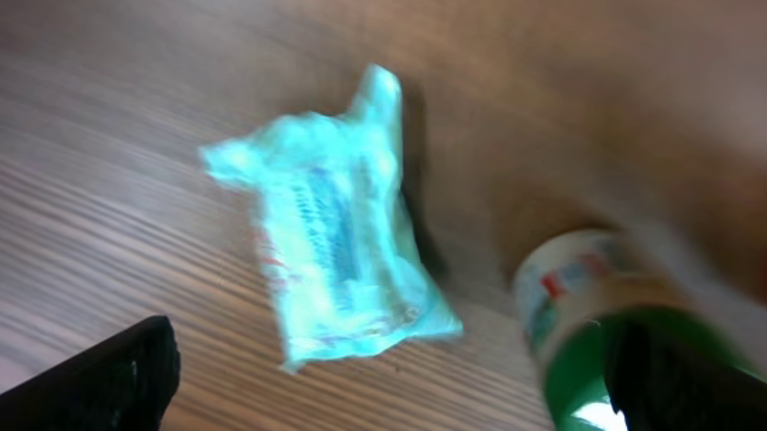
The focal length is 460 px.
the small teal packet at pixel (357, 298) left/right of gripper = left
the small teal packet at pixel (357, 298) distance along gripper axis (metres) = 0.082
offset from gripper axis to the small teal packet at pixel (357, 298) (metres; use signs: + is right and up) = [-0.016, -0.060]
